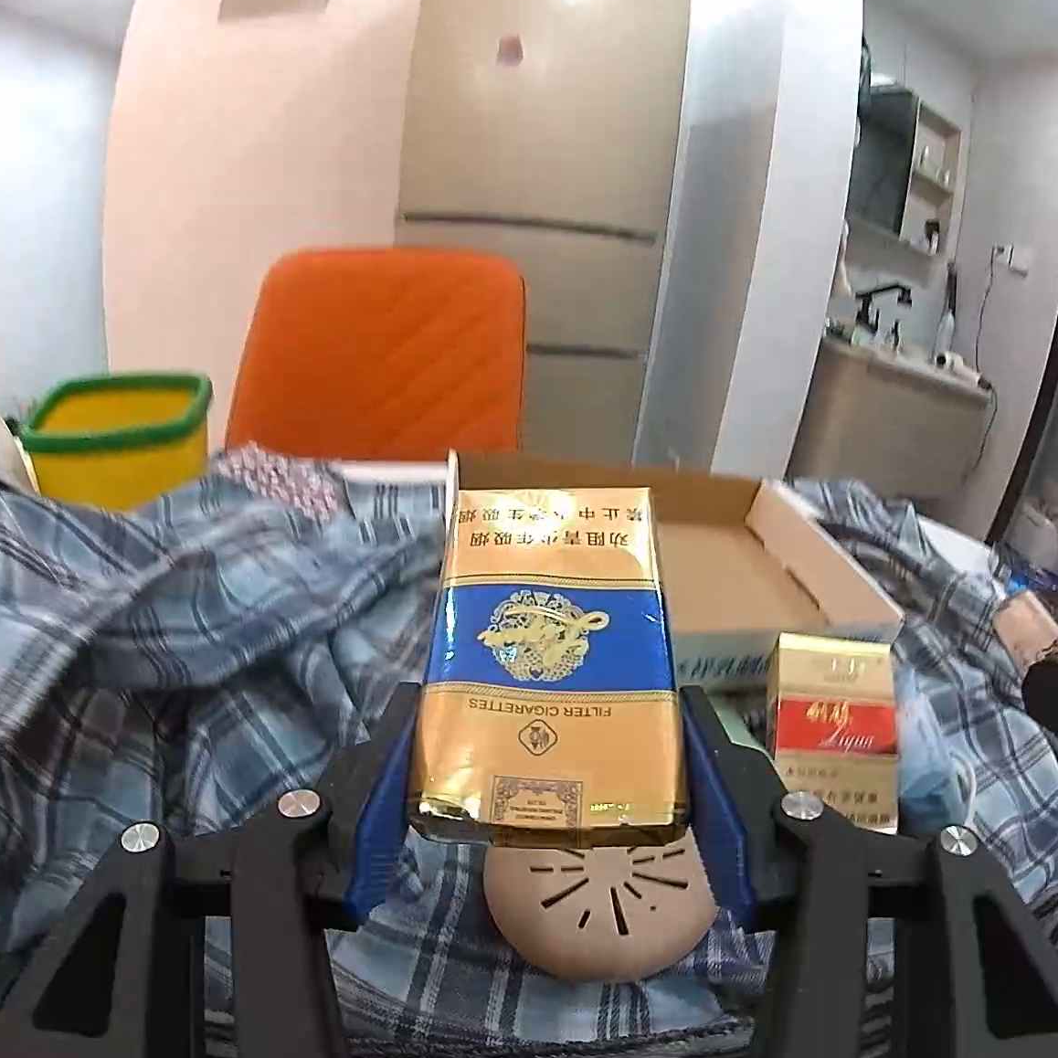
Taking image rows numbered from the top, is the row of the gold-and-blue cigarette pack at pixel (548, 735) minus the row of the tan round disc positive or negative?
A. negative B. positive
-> A. negative
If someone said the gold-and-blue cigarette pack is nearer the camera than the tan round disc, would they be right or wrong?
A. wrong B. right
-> B. right
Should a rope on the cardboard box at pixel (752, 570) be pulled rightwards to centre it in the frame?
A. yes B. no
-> B. no
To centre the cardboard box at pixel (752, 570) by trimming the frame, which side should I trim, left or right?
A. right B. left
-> B. left
